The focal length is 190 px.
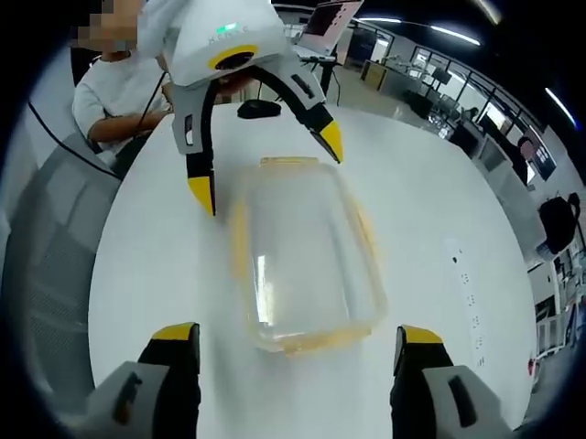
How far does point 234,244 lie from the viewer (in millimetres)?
222

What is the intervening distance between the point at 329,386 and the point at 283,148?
362mm

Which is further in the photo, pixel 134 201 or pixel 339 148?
pixel 134 201

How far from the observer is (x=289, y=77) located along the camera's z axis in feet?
0.385

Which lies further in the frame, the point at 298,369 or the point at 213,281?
the point at 213,281

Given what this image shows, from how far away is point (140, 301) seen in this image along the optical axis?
0.166 meters

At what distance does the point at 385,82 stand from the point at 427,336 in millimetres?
4844

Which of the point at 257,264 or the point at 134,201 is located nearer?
the point at 257,264

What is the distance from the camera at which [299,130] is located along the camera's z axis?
0.368 metres

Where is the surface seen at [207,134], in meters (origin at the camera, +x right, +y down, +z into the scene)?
(-0.073, -0.084, 0.136)

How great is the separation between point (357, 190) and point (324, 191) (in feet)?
0.192

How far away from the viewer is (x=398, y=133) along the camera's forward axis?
45.8 cm

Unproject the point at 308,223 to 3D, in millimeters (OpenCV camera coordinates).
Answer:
(18, -13, 248)

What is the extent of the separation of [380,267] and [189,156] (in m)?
0.248

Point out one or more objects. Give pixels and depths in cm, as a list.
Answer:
- table (165,274): 18.9 cm

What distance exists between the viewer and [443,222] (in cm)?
29.5

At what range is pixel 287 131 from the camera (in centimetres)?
35.9

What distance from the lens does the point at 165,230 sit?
21.8 cm
